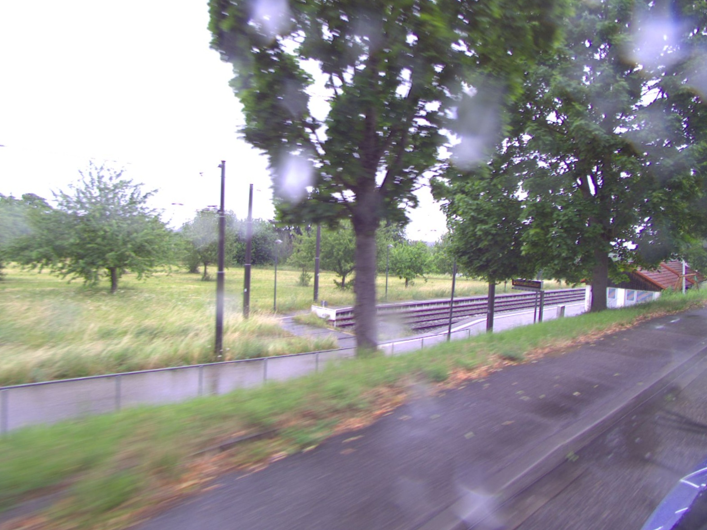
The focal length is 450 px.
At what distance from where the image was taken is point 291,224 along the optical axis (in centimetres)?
729

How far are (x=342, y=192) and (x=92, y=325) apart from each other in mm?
15982

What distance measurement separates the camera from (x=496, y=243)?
522 inches

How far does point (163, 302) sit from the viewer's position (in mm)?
24307

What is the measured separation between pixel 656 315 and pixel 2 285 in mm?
41166

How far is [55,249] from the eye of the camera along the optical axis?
2351 cm

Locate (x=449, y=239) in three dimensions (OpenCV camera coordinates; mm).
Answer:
(3401, -880, 15963)

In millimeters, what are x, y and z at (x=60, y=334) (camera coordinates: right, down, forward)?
(-11954, 2725, 17742)

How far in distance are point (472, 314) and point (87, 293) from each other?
26717 millimetres

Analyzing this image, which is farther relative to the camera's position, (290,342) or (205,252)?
(205,252)

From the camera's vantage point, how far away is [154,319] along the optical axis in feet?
65.9

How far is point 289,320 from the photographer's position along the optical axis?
26.4 m

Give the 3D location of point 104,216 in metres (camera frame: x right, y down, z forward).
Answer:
(-13.58, -2.53, 23.77)

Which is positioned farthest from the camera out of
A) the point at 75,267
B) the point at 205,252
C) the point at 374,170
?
the point at 205,252

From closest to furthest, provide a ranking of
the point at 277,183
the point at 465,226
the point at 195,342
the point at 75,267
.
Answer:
the point at 277,183 → the point at 465,226 → the point at 195,342 → the point at 75,267

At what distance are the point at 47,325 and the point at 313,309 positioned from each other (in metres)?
13.6

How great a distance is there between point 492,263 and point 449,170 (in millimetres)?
9842

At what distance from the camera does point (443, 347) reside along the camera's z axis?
2205 centimetres

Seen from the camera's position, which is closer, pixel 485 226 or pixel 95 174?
pixel 485 226

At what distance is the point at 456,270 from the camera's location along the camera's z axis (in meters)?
19.7

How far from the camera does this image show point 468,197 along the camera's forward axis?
1331 cm

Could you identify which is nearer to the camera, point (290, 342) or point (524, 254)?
point (524, 254)

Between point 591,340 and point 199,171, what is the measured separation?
595 inches
